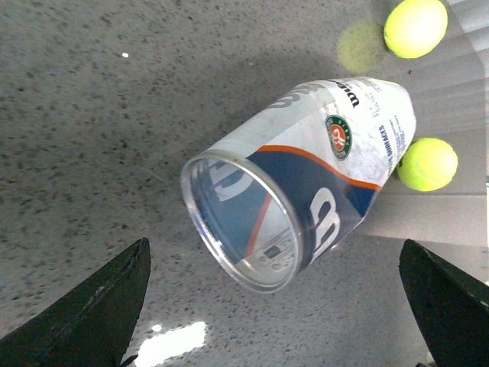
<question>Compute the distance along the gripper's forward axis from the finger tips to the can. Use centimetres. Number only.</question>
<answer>3.2</answer>
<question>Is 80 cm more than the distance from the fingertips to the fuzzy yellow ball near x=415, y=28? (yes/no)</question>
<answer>Yes</answer>
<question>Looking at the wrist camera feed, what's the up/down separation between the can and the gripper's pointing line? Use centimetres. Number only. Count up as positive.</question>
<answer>0.7</answer>
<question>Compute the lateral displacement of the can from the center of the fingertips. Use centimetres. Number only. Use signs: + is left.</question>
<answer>-0.8</answer>
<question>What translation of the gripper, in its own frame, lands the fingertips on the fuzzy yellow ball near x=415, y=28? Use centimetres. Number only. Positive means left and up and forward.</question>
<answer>[-18.7, 5.4, 31.2]</answer>
